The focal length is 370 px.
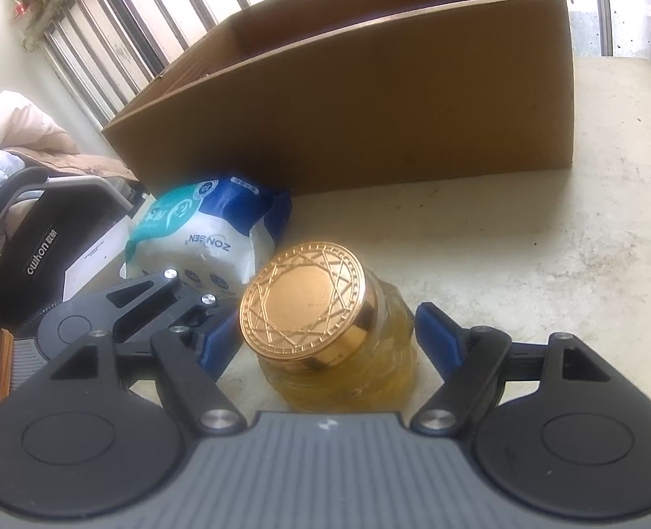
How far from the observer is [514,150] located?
21.3 centimetres

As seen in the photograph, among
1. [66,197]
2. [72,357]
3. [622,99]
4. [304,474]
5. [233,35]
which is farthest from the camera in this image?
[66,197]

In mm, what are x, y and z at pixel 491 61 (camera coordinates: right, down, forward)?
(93, -111, 168)

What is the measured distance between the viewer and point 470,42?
16.4cm

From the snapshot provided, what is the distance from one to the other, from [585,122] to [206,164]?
0.322m

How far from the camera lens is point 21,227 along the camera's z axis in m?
0.502

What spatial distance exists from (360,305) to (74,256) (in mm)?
688

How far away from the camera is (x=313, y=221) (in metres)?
0.285

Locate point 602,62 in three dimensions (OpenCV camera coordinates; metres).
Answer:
(0.281, -0.194, 0.251)

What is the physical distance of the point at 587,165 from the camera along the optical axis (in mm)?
202

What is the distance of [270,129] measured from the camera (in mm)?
255

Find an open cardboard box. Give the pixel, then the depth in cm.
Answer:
(372, 96), 21.1 cm

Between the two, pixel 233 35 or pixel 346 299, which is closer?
pixel 346 299

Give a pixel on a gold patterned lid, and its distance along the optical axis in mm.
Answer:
(305,301), 112 mm

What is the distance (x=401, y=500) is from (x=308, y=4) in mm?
534

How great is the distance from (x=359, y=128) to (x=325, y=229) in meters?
0.079

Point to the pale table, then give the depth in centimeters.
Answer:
[569,244], 18.2 centimeters

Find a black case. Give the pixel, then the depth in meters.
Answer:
[61, 249], 0.567 meters

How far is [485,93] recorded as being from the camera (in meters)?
0.186

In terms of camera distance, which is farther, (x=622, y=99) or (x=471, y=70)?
(x=622, y=99)

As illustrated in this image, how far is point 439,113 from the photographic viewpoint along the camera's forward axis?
0.685 ft
